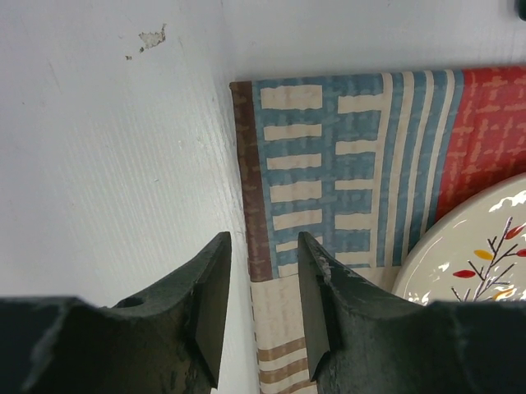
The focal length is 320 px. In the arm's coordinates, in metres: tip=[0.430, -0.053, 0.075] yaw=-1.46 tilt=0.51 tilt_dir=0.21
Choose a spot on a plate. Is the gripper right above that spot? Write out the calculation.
Plate: at (470, 256)
Where the gripper would land: (267, 199)
Offset right in the image ≈ 0.130 m
Offset up in the image ≈ -0.038 m
Image right, in the arm's axes = (cos(yaw), sin(yaw)) = (cos(-1.46), sin(-1.46)) = (0.111, -0.994)
Image up, in the arm's axes = (-sin(yaw), cos(yaw)) = (0.994, 0.111)
Move = offset right * image right + offset up * image up = 0.130 * (0.111, -0.994) + (-0.038) * (0.994, 0.111) = (-0.023, -0.133) m
New position = tip + move = (0.430, -0.053) + (-0.023, -0.133) = (0.407, -0.186) m
Distance to move = sqrt((-0.023)^2 + (-0.133)^2) = 0.135 m
Lined up (within 0.02 m)? 0.135 >= 0.02, so no
